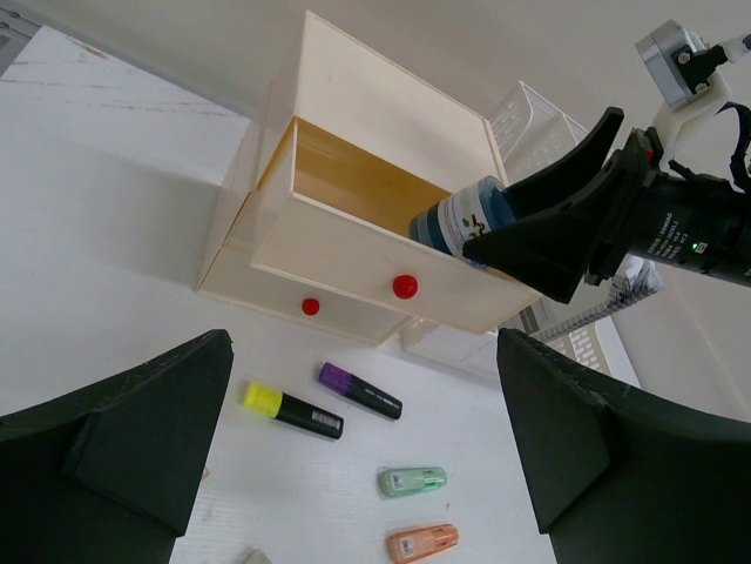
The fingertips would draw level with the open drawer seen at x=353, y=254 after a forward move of 13.8cm.
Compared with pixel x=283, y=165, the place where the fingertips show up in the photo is lower.
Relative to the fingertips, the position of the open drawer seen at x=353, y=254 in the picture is higher.
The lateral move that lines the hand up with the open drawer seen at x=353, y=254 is 1.1cm to the left.
